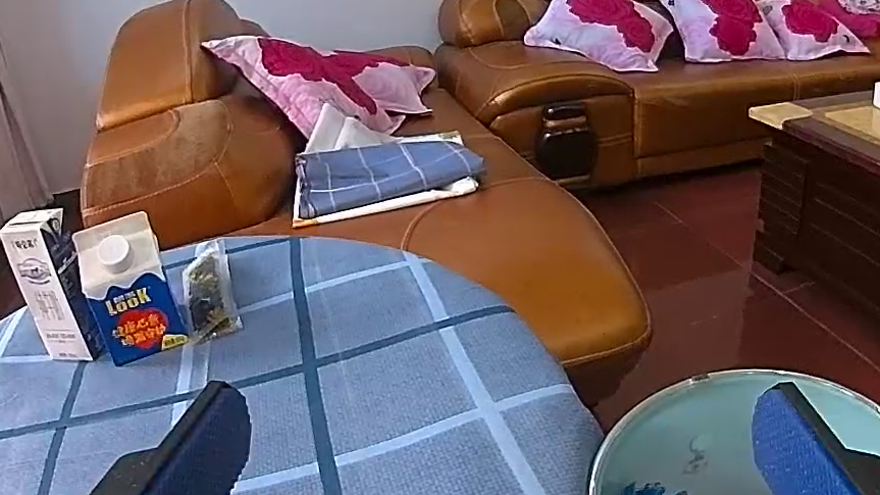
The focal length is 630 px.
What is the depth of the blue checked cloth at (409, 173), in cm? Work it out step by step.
Physical span ≈ 38.4 cm
Edge pixels: (296, 187), (482, 165)
Span in the image = √((482 - 296)² + (187 - 165)²) = 187 px
Distance from the camera = focal length · physical span / span in the image = 630 · 38.4 / 187 = 129.4 cm
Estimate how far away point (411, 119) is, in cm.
187.2
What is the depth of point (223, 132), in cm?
122.5
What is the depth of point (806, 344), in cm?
133.5
